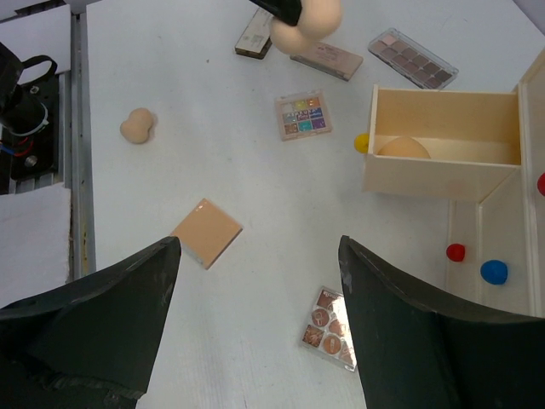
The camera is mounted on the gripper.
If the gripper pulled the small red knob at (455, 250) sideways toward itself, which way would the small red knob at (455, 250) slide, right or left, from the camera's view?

Left

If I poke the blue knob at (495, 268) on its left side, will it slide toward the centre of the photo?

No

